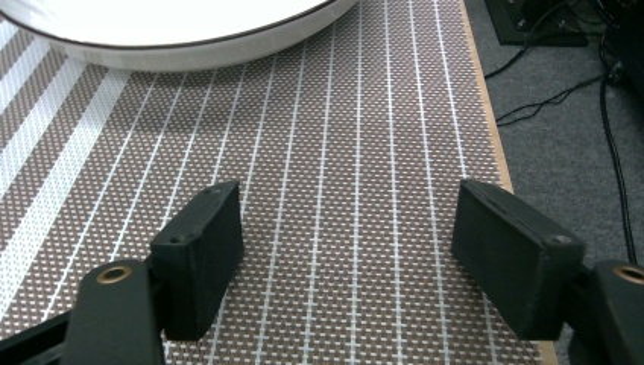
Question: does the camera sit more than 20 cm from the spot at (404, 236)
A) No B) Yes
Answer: A)

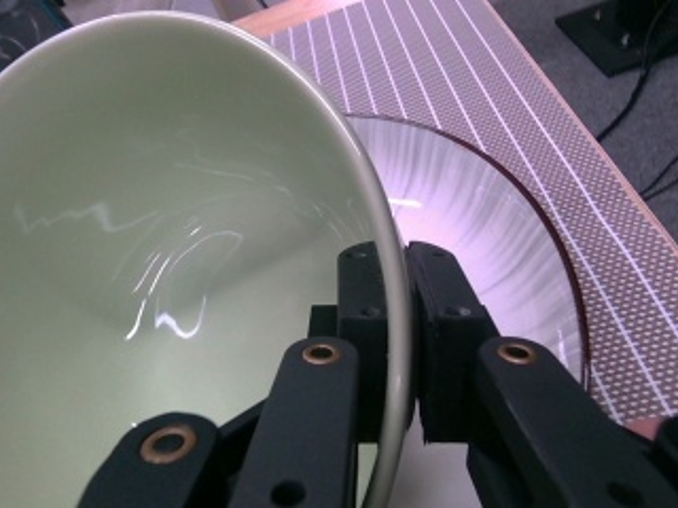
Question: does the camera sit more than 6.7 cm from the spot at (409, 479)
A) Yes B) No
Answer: A)

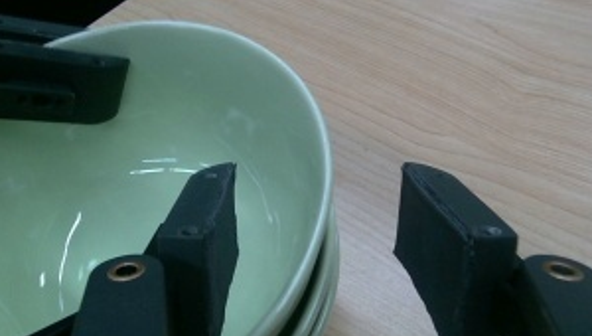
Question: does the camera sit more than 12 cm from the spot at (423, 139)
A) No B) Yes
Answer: B)

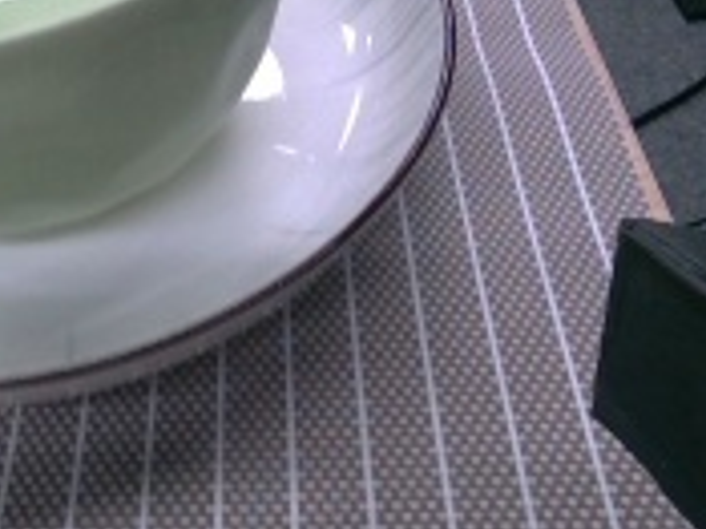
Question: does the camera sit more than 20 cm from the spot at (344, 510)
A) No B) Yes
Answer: A)

